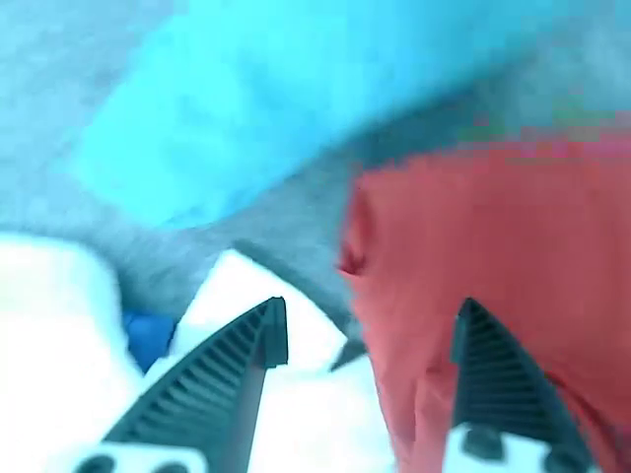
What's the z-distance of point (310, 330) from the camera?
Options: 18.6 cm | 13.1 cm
18.6 cm
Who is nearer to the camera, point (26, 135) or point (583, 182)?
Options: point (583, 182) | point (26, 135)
point (583, 182)
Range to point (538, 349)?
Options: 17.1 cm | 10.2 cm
17.1 cm
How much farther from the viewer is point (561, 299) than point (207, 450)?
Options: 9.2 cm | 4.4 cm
9.2 cm
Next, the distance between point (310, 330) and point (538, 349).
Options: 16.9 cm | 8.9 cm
8.9 cm
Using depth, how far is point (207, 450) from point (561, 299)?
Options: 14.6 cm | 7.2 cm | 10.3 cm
14.6 cm
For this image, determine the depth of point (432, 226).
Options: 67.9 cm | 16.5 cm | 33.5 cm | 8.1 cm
16.5 cm
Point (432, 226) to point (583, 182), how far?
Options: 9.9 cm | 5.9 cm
5.9 cm
